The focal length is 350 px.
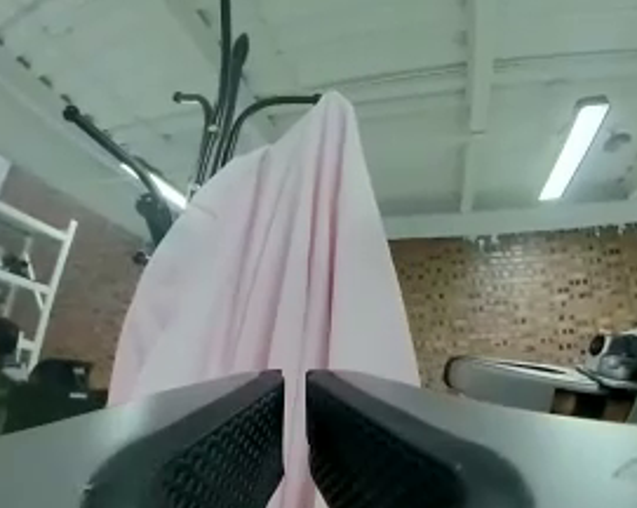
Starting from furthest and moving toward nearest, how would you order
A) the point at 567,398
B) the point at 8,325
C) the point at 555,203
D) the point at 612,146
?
the point at 555,203 → the point at 612,146 → the point at 8,325 → the point at 567,398

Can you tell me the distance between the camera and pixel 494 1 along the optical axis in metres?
1.263

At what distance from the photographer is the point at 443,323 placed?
10.306 ft

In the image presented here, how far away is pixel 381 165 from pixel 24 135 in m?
3.173

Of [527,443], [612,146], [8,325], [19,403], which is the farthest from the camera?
[612,146]

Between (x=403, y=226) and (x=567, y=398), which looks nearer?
(x=567, y=398)

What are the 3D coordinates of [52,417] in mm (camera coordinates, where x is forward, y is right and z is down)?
(1222, -1063, 724)

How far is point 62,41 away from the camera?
66.99 inches

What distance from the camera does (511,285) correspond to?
120.24 inches

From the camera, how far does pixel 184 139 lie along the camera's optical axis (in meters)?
2.786

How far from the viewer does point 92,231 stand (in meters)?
4.679

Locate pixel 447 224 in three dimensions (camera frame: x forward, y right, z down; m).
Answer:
(3.375, 1.253, -0.260)

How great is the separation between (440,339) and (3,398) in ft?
10.025

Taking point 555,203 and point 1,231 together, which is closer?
point 1,231

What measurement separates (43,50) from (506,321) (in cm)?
421.0

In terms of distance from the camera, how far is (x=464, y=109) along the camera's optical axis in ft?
7.350

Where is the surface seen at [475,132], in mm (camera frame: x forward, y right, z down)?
(2206, 1073, -780)

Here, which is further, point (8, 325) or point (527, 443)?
point (8, 325)

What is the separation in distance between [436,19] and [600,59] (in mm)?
1122

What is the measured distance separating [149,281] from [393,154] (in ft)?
8.999

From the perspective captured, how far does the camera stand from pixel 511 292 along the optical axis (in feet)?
9.983

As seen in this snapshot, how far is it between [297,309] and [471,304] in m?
3.199

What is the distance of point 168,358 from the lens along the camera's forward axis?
255 mm
